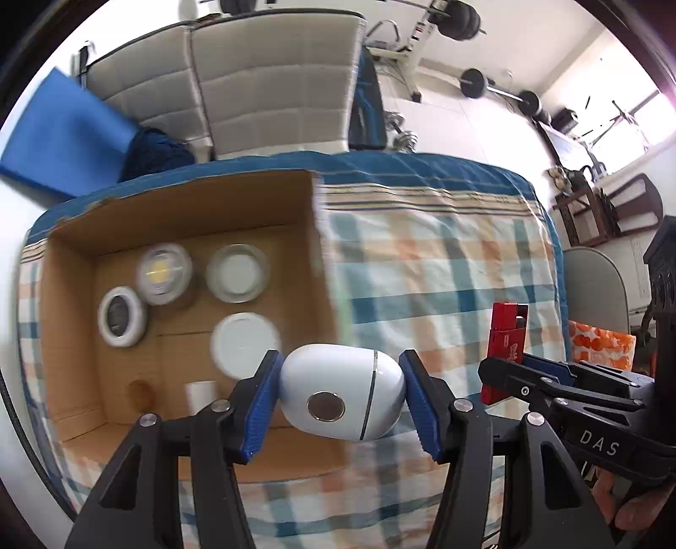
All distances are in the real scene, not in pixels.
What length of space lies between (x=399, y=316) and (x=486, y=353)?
14.5cm

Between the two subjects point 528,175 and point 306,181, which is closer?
point 306,181

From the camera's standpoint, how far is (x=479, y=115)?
4.738 feet

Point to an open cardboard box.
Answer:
(68, 338)

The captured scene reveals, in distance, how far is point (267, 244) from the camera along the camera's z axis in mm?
287

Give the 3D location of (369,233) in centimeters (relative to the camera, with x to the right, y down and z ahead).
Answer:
(3.7, -6.6, 31.4)

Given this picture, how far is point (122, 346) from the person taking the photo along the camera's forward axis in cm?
23.5

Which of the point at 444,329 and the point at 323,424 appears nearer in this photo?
the point at 323,424

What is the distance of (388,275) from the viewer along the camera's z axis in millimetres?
311

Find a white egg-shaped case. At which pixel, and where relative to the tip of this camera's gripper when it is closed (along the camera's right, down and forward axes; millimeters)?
(340, 393), offset (1, 4, -40)

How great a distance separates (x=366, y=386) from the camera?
91 mm

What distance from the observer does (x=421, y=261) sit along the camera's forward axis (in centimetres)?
31.9

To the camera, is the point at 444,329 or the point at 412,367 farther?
the point at 444,329

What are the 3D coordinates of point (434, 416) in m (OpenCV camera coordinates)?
(0.030, 0.041, 0.071)

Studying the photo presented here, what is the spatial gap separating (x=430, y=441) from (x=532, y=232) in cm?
41.5

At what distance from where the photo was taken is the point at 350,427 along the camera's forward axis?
0.092 meters

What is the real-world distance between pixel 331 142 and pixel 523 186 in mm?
542

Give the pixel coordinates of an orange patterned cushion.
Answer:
[600,343]

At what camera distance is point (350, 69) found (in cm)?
44.8

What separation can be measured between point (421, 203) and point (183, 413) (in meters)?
0.406
